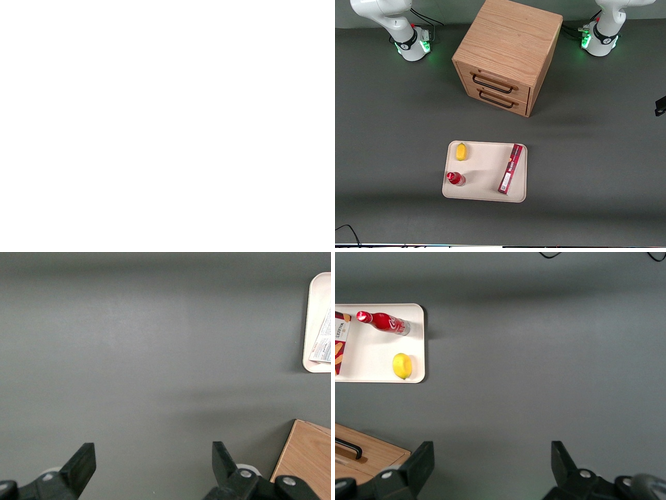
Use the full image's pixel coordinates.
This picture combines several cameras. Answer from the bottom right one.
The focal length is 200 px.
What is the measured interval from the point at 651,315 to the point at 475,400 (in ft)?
2.068

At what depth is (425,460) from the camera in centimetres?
12.5

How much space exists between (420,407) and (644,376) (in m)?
0.752

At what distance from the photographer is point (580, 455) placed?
66.2 centimetres

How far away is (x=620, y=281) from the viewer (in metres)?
0.629

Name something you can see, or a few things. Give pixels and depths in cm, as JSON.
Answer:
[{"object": "tray", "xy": [418, 345], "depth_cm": 67.0}]

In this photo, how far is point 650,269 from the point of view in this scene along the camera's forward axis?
0.622m

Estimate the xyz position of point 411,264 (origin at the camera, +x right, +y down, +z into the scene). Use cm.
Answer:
(-30.5, -37.5, 66.1)

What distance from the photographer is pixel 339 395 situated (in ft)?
2.278

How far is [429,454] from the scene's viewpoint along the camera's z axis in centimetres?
13.3

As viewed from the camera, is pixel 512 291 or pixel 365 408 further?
pixel 365 408

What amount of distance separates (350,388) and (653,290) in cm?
106.0

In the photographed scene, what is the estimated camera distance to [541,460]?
670mm

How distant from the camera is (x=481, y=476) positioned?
683 mm

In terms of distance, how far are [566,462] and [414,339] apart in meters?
0.675

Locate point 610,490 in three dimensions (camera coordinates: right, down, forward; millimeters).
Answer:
(50, 53, 91)
